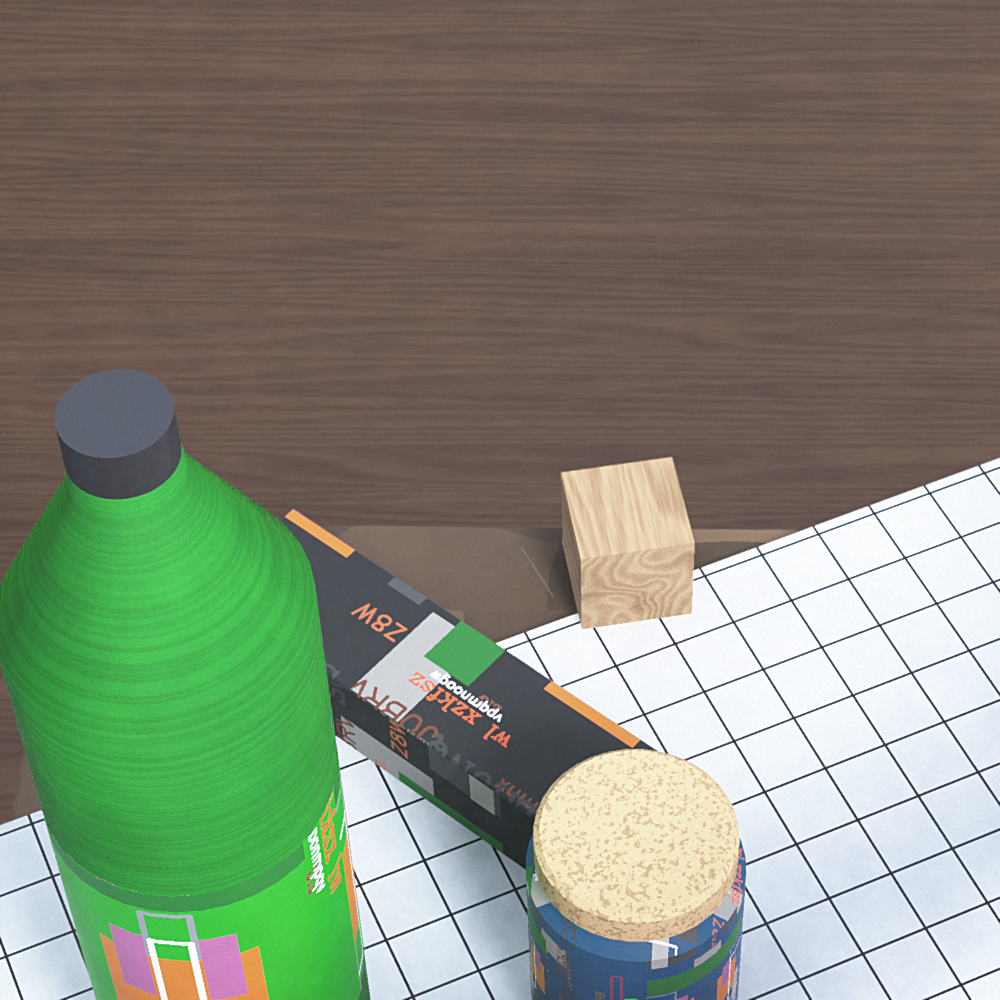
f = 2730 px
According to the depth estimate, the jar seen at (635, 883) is 831 mm from the camera.
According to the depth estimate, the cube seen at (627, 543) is 998 mm from the camera.
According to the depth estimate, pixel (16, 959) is 942 mm from the camera.
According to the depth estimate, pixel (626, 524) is 1004 mm from the camera.
